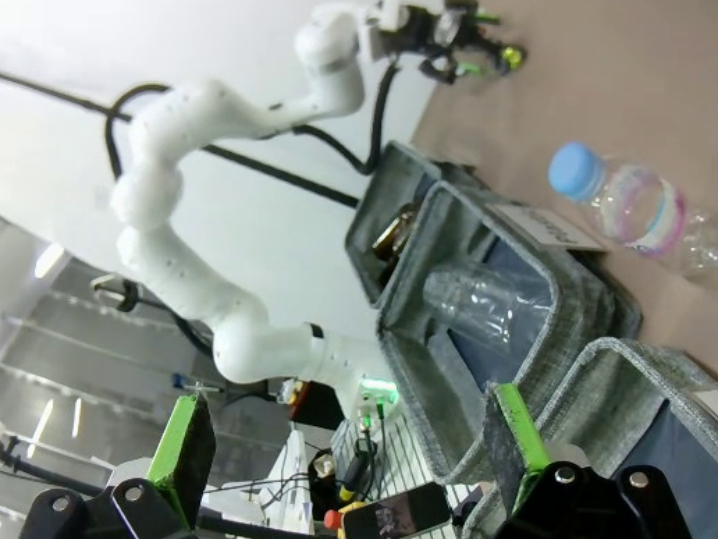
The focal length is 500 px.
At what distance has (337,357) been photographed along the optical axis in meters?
1.018

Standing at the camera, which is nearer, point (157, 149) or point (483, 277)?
point (483, 277)

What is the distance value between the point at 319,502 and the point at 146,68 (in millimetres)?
1245

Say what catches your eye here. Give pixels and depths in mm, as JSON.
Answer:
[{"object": "basket", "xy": [611, 375], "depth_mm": 329}]

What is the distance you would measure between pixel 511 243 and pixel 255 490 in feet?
4.035

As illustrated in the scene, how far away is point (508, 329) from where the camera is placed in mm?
503

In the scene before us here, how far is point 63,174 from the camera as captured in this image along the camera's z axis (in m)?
1.537

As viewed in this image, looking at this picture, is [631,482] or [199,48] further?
[199,48]

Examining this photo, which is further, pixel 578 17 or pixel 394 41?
pixel 394 41

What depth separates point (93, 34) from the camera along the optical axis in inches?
46.99

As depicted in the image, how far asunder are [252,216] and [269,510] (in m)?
0.883

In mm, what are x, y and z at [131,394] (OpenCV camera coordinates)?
(-1956, 1097, 3991)

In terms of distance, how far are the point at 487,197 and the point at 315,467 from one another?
0.956 m

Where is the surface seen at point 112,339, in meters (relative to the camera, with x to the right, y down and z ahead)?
(-2.259, 0.651, 4.243)

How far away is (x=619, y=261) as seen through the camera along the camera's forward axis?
0.428m

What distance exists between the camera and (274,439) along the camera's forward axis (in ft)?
15.179

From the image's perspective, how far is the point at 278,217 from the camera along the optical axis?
157.0cm

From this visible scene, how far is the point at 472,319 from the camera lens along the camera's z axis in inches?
20.73
